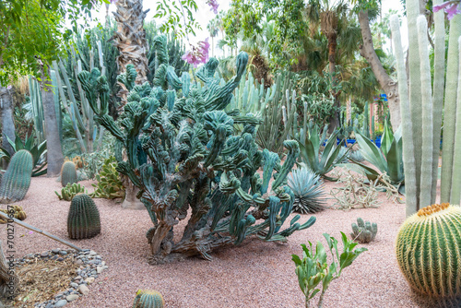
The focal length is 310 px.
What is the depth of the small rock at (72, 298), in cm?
197.3
